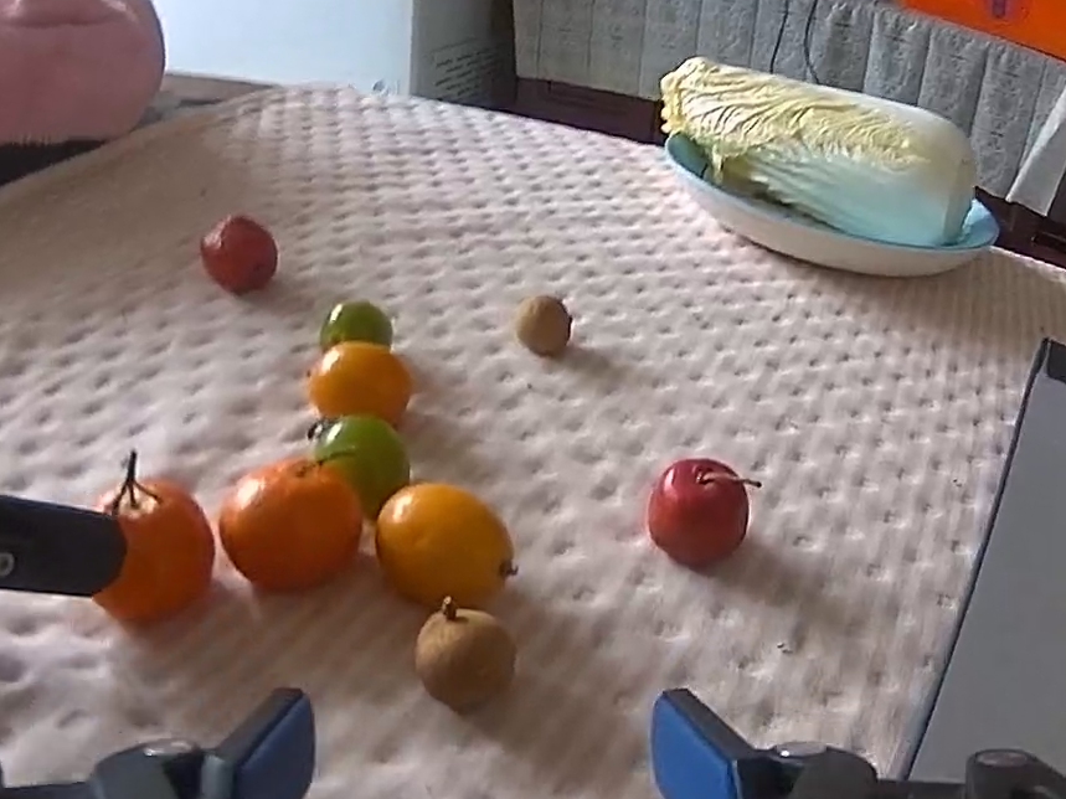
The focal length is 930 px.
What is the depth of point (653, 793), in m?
0.20
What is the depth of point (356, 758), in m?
0.21
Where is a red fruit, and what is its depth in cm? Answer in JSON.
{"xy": [237, 249], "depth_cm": 37.8}
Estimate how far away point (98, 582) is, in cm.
19.1
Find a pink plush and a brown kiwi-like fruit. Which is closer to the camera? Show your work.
Pink plush: at (31, 49), depth ≈ 45.4 cm
Brown kiwi-like fruit: at (465, 653), depth ≈ 20.9 cm
Compare the depths: 20.9 < 45.4
Closer: brown kiwi-like fruit
